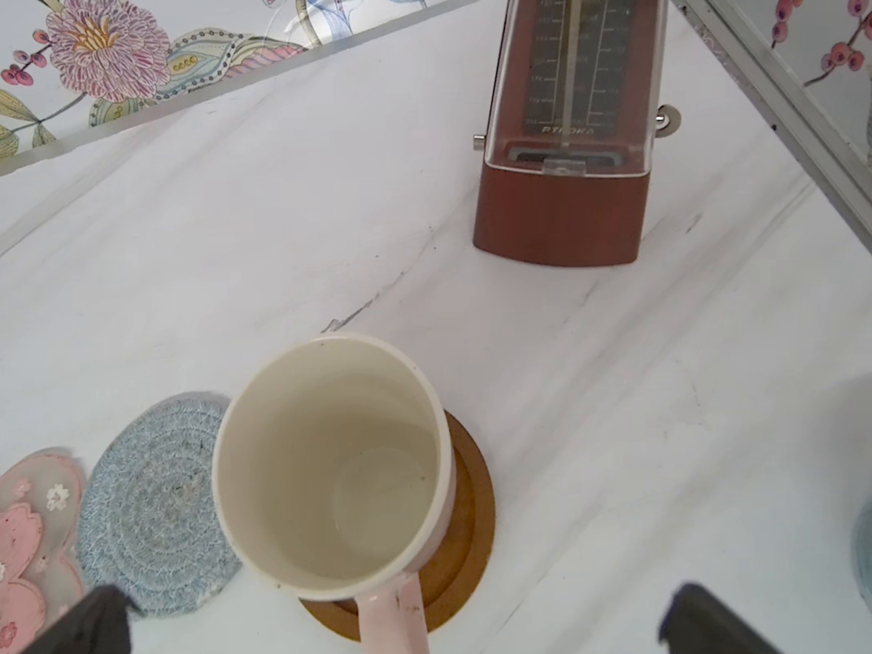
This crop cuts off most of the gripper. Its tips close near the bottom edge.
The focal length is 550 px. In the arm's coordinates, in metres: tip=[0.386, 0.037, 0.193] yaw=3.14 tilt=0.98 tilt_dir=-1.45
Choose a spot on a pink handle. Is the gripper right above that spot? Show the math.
Pink handle: at (392, 627)
Going straight down, the gripper lands at: (456, 618)
Gap right in the picture ≈ -0.014 m
Gap up in the picture ≈ -0.002 m
Picture right, in the arm's axes = (cos(yaw), sin(yaw)) = (cos(3.14), sin(3.14)) = (-1.000, 0.002)
Picture up, in the arm's axes = (-sin(yaw), cos(yaw)) = (-0.002, -1.000)
Move = gap right × picture right + gap up × picture up = -0.014 × (-1.000, 0.002) + (-0.002) × (-0.002, -1.000) = (0.014, 0.002) m
Target = tip + move = (0.386, 0.037) + (0.014, 0.002) = (0.400, 0.039) m
Length of the move = √(0.014² + 0.002²) = 0.014 m
Lined up (within 0.02 m)? 0.014 < 0.02, so yes
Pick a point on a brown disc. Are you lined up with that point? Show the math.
Brown disc: at (451, 573)
Going straight down, the gripper lands at: (456, 618)
Gap right in the picture ≈ -0.001 m
Gap up in the picture ≈ 0.017 m
Picture right, in the arm's axes = (cos(yaw), sin(yaw)) = (cos(3.14), sin(3.14)) = (-1.000, 0.002)
Picture up, in the arm's axes = (-sin(yaw), cos(yaw)) = (-0.002, -1.000)
Move = gap right × picture right + gap up × picture up = -0.001 × (-1.000, 0.002) + 0.017 × (-0.002, -1.000) = (0.001, -0.017) m
Target = tip + move = (0.386, 0.037) + (0.001, -0.017) = (0.387, 0.020) m
Length of the move = √(0.001² + (-0.017)²) = 0.017 m
Lined up (within 0.02 m)? 0.017 < 0.02, so yes
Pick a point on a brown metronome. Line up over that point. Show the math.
Brown metronome: at (577, 119)
Going straight down, the gripper lands at: (456, 618)
Gap right in the picture ≈ 0.075 m
Gap up in the picture ≈ 0.189 m
Picture right, in the arm's axes = (cos(yaw), sin(yaw)) = (cos(3.14), sin(3.14)) = (-1.000, 0.002)
Picture up, in the arm's axes = (-sin(yaw), cos(yaw)) = (-0.002, -1.000)
Move = gap right × picture right + gap up × picture up = 0.075 × (-1.000, 0.002) + 0.189 × (-0.002, -1.000) = (-0.075, -0.189) m
Target = tip + move = (0.386, 0.037) + (-0.075, -0.189) = (0.311, -0.152) m
Length of the move = √((-0.075)² + (-0.189)²) = 0.203 m
Lined up before moving (within 0.02 m)? 0.203 ≥ 0.02, so no
